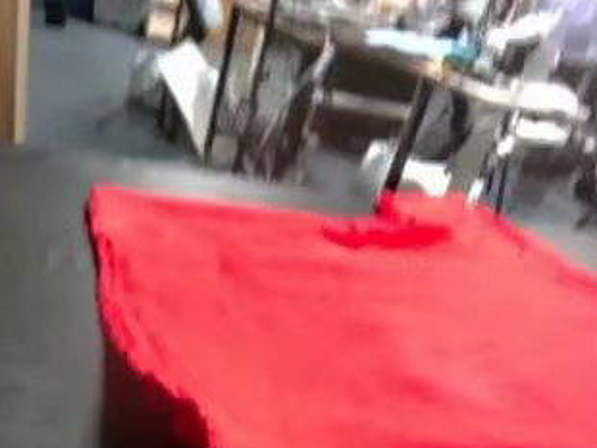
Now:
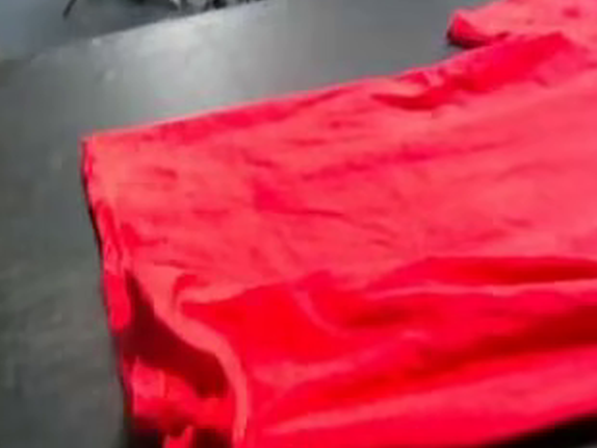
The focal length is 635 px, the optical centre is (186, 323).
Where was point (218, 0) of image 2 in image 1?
[239, 165]
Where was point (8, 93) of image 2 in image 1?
[30, 178]
